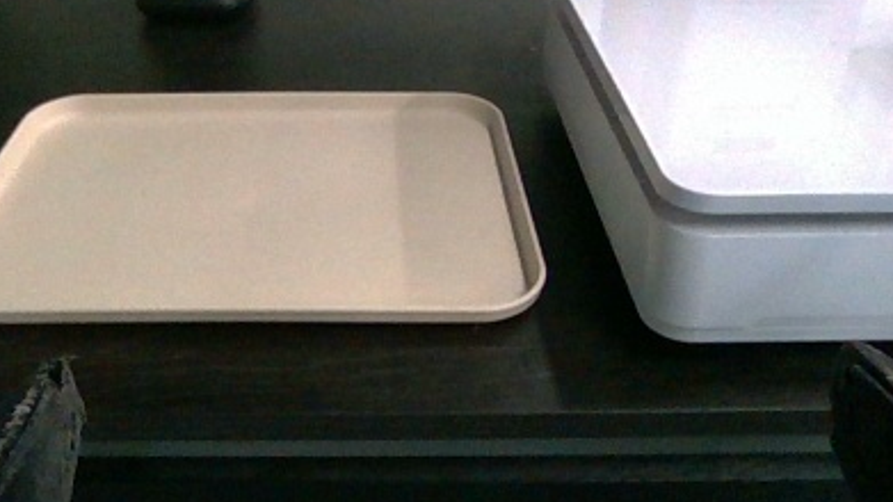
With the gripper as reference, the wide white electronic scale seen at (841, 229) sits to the right.
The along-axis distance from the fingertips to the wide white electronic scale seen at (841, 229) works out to 8.8 inches.
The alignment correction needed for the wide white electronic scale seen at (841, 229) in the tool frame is 7.1 inches to the right and 5.4 inches down.
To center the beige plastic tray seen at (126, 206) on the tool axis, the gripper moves 5.5 inches to the left and 8.2 inches down.
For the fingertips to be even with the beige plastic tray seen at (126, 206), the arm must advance 14.0 inches.
